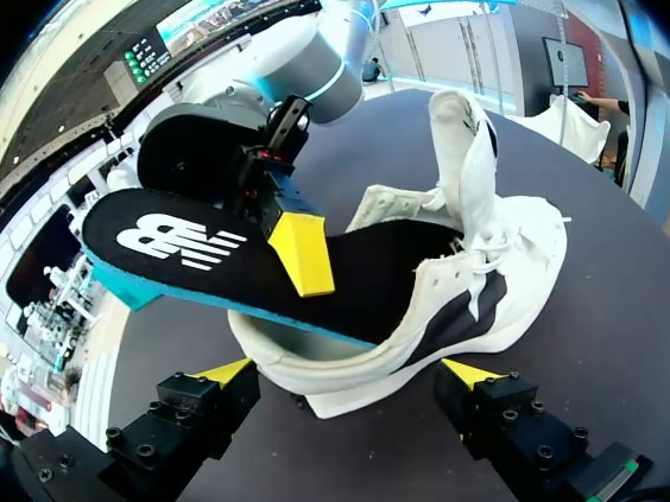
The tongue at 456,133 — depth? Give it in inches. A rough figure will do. approximately 5 inches
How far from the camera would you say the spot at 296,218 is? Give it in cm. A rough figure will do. approximately 12 centimetres
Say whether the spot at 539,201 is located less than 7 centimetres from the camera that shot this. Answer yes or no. no
